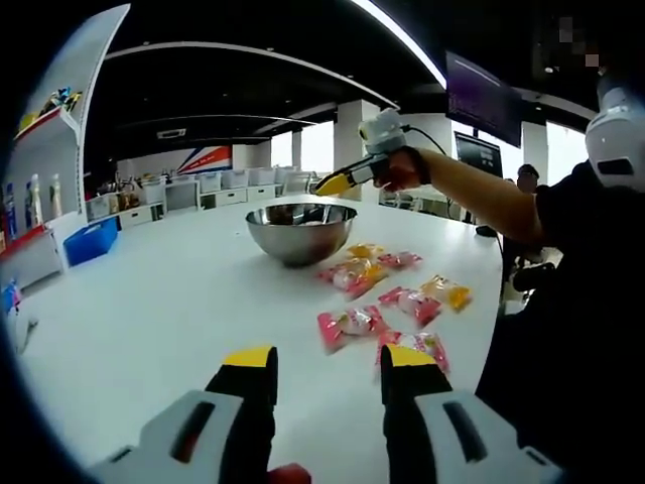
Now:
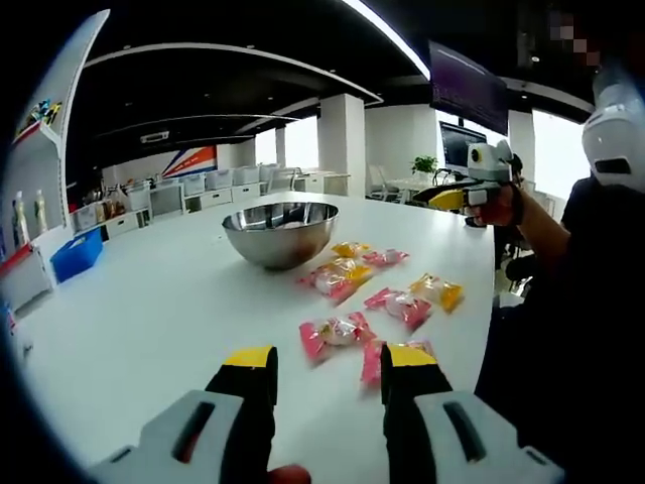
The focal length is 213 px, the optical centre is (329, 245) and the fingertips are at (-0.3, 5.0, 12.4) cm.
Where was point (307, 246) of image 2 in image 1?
[326, 244]
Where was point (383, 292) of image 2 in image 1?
[396, 290]
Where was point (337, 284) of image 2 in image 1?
[353, 281]
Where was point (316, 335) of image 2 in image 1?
[334, 324]
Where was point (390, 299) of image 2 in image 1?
[403, 297]
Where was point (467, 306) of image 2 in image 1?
[474, 306]
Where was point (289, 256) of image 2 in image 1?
[309, 252]
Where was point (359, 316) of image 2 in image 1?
[374, 309]
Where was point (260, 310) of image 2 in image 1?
[278, 301]
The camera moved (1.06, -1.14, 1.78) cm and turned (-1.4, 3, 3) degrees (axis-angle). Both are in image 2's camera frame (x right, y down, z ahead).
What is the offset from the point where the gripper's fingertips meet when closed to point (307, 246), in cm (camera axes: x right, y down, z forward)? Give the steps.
In image 1: (326, 244)
Lens distortion: small
Without the rotation = (326, 244) rotated by (1.4, -3, -3) degrees = (315, 239)
Disparity in x = 315 - 307 = 8 px, too small to triangulate
Depth by eye ≈ 29.9 cm
Right of the camera = (x - centre x) * depth / focal length = (307 - 329) * 29.9 / 213 = -3.1 cm
Down from the camera = (y - centre y) * depth / focal length = (246 - 245) * 29.9 / 213 = 0.1 cm
From the fingertips = (right, down, depth) - fingertips = (-3.1, 0.1, 29.9) - (-0.3, 5.0, 12.4) = (-2.8, -4.9, 17.5) cm
Between the fingers? no
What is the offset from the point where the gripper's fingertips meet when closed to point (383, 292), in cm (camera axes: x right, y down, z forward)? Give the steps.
In image 1: (396, 290)
Lens distortion: small
Without the rotation = (396, 290) rotated by (1.4, -3, -3) degrees = (386, 281)
Disparity in y = 281 - 292 = -11 px
Pixels from centre = 281 - 245 = 36 px
Depth = (focal length * move down - pixels from centre * move ahead) / disparity = (213 * (-1.14) - 36 * 1.78) / (-11) = (-242.82 - 64.08) / (-11) = -306.9 / (-11) = 27.9 cm
Right of the camera ≈ 7.3 cm
Down from the camera ≈ 6.4 cm
From the fingertips = (right, down, depth) - fingertips = (7.3, 6.4, 27.9) - (-0.3, 5.0, 12.4) = (7.6, 1.4, 15.5) cm
Between the fingers? no
